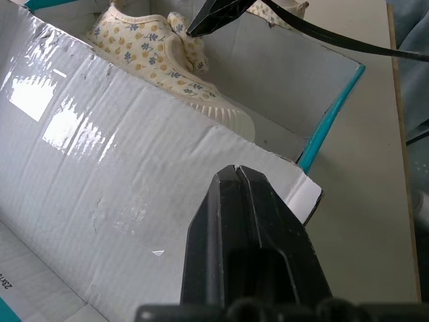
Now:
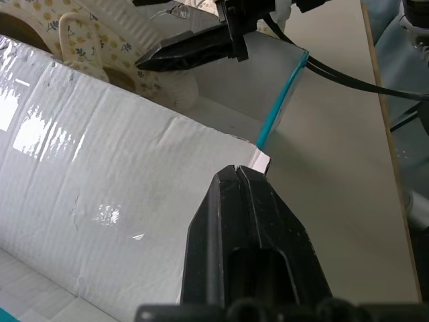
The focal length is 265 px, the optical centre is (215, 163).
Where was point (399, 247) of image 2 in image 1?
[401, 234]
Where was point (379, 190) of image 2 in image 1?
[386, 180]
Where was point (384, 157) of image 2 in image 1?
[395, 150]
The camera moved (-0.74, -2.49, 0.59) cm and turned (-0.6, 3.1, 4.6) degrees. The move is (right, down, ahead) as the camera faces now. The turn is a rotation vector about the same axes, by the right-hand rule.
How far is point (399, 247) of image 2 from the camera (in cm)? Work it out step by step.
In image 1: (401, 234)
Lens distortion: small
With the camera's turn undone = (401, 234) rotated by (0.6, -3.1, -4.6) degrees = (385, 215)
Shift in y = 215 - 247 = -32 px
Pixels from centre = 215 - 163 = 52 px
Depth = (focal length * move down - pixels from centre * move ahead) / shift = (265 * (-2.49) - 52 * 0.59) / (-32) = (-659.85 - 30.68) / (-32) = -690.53 / (-32) = 21.6 cm
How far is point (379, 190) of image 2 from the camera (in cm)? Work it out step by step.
In image 1: (386, 180)
Lens distortion: small
With the camera's turn undone = (386, 180) rotated by (0.6, -3.1, -4.6) degrees = (367, 164)
Shift in y = 164 - 190 = -26 px
Pixels from centre = 164 - 163 = 1 px
Depth = (focal length * move down - pixels from centre * move ahead) / shift = (265 * (-2.49) - 1 * 0.59) / (-26) = (-659.85 - 0.59) / (-26) = -660.44 / (-26) = 25.4 cm
